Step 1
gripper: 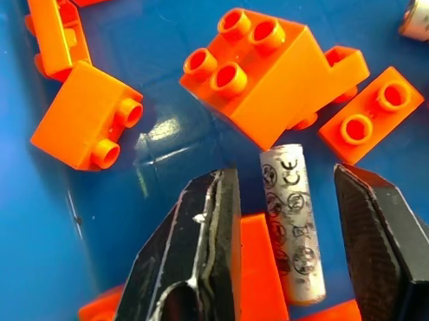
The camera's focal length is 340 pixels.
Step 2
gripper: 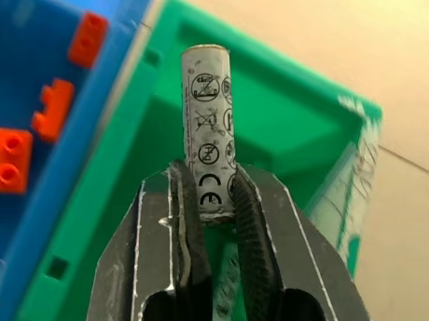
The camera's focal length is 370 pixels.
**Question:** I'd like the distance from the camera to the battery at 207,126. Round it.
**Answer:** Around 4 inches.

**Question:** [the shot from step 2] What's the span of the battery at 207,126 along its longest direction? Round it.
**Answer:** close to 2 inches

